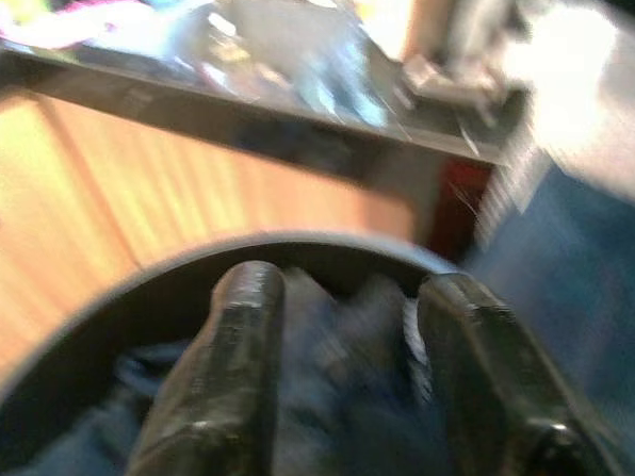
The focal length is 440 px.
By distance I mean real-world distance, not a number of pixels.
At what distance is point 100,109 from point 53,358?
29.81 inches

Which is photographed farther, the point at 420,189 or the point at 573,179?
the point at 420,189

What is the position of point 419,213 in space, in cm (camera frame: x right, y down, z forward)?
(12.4, -3.0, 53.2)

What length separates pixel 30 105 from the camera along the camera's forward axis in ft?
2.970

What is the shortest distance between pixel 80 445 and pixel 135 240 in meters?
0.891

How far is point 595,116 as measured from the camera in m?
0.295

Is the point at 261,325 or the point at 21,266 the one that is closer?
the point at 261,325

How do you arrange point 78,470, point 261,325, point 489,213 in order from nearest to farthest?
point 261,325 < point 78,470 < point 489,213

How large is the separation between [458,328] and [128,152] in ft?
3.006

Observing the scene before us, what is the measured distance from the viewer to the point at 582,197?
33.5cm

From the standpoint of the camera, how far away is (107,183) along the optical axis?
970 mm

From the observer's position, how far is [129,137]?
0.840m

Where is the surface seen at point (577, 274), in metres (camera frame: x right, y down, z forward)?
(0.219, 0.031, 0.364)

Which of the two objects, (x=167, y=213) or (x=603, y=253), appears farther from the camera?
(x=167, y=213)

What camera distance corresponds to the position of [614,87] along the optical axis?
0.898 ft

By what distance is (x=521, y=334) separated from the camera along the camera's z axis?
71 mm

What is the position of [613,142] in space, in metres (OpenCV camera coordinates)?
(0.197, -0.064, 0.288)

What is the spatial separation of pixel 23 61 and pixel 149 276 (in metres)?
0.950

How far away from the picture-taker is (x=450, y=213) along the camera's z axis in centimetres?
50.4

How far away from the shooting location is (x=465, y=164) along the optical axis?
456 mm

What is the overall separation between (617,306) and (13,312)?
3.453 feet

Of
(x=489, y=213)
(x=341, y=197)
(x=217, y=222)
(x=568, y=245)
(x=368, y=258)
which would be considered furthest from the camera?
(x=217, y=222)

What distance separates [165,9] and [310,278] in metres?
0.994
